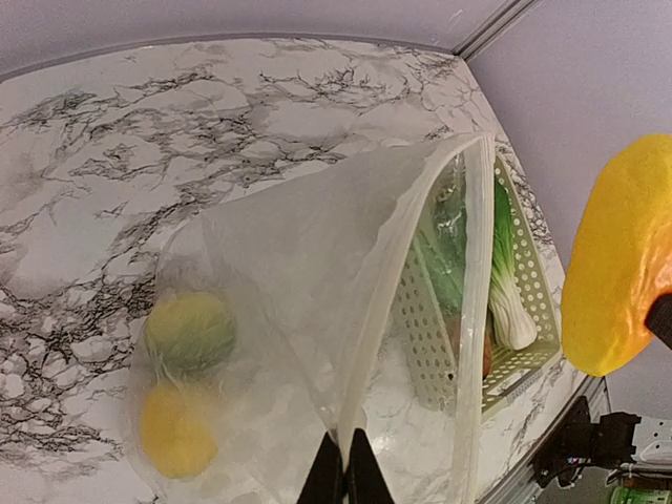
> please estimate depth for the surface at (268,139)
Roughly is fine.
Depth: 15 inches.
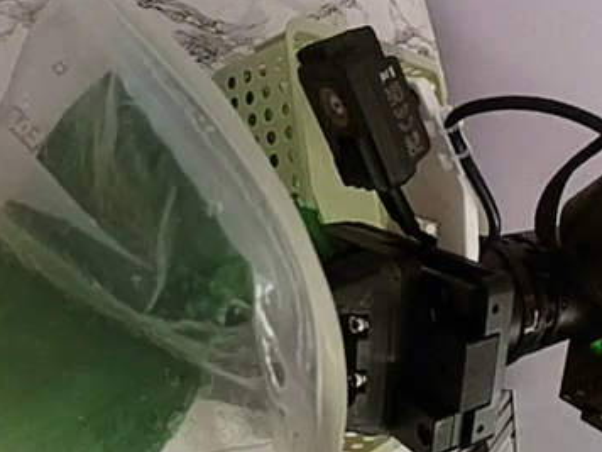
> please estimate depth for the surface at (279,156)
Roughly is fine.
Depth: 14 inches.
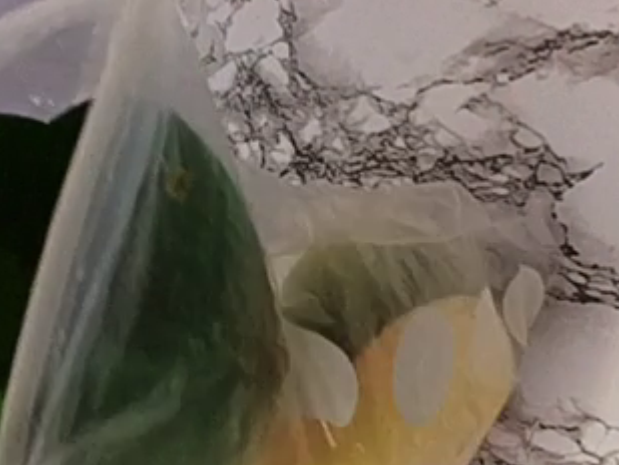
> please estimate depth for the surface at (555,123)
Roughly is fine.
Depth: 10 inches.
